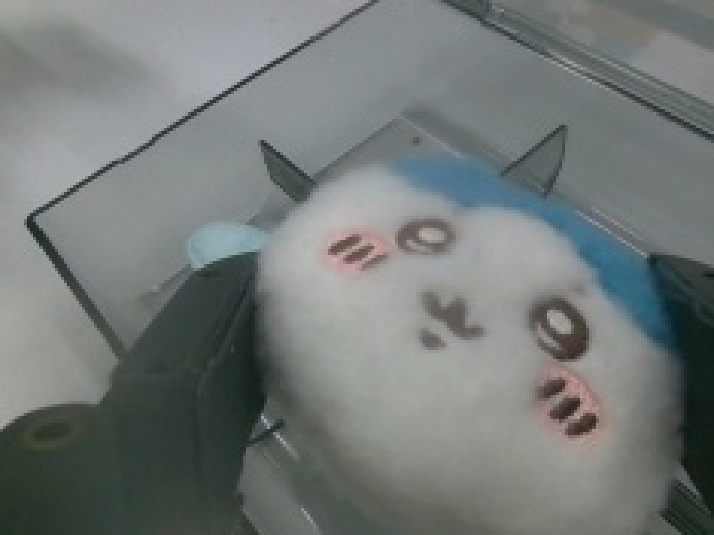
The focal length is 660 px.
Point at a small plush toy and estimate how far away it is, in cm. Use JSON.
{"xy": [472, 372], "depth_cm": 7.5}
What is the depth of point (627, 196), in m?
0.172
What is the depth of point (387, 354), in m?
0.076
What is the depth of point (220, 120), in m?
0.171
